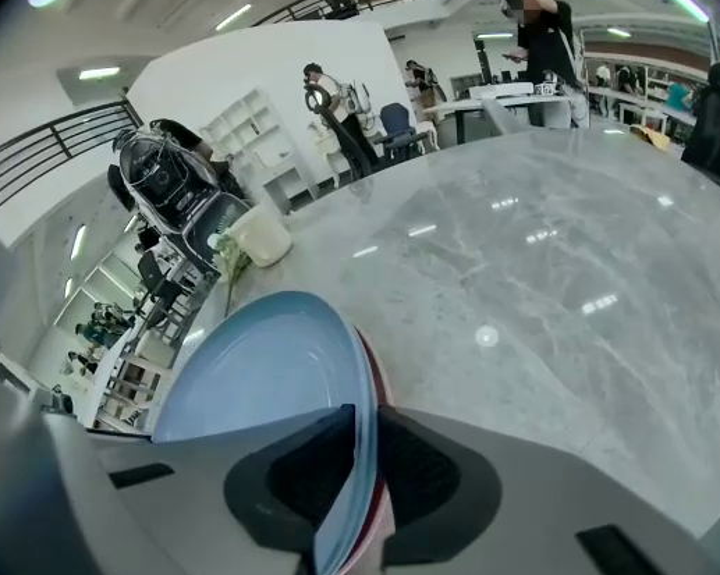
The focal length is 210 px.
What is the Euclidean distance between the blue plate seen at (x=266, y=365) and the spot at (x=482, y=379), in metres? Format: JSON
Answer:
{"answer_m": 0.177}
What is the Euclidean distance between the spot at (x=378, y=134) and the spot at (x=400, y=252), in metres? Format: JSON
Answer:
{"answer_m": 3.389}
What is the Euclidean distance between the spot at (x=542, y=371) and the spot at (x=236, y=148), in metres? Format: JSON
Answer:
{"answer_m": 4.089}
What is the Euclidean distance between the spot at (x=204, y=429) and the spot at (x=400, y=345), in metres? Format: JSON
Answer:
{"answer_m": 0.209}
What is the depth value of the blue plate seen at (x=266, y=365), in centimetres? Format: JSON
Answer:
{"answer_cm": 17.3}
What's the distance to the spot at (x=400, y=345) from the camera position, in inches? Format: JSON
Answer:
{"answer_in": 6.7}
